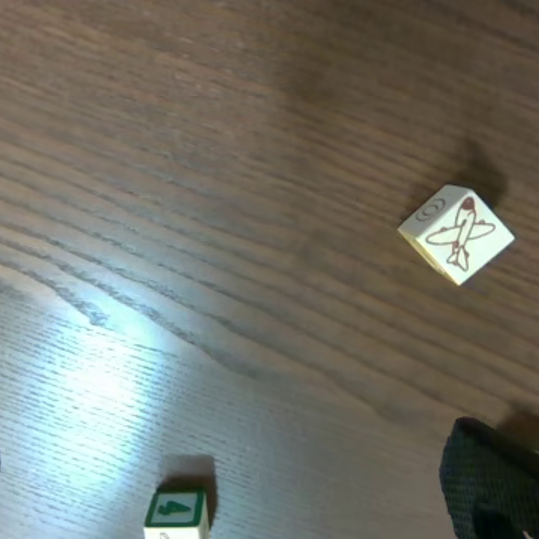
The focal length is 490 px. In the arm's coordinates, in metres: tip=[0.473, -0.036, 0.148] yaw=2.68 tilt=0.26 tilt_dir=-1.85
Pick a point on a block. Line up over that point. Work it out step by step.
Block: pixel (455, 231)
Where the gripper would land: (228, 274)
Offset right in the picture ≈ 0.097 m
Offset up in the picture ≈ 0.027 m
Picture right, in the arm's axes = (cos(yaw), sin(yaw)) = (cos(2.68), sin(2.68)) = (-0.895, 0.445)
Picture up, in the arm's axes = (-sin(yaw), cos(yaw)) = (-0.445, -0.895)
Move = offset right · picture right + offset up · picture up = 0.097 · (-0.895, 0.445) + 0.027 · (-0.445, -0.895) = (-0.099, 0.019) m
New position = tip + move = (0.473, -0.036) + (-0.099, 0.019) = (0.374, -0.017) m
Length of the move = √((-0.099)² + 0.019²) = 0.101 m
Lined up before moving (within 0.02 m)? 0.101 ≥ 0.02, so no
